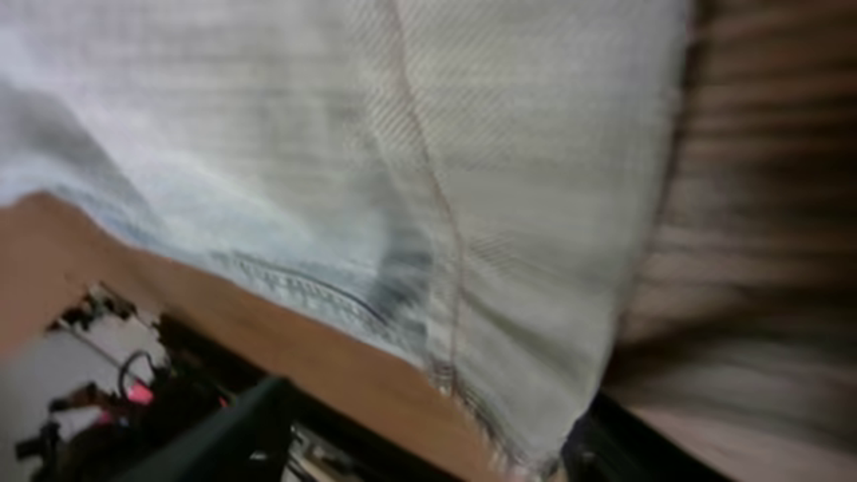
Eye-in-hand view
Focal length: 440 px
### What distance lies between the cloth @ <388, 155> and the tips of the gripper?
Distance is 5.3cm.

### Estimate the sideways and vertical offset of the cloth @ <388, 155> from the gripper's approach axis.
The gripper should go 0.7cm to the left and 5.1cm up.

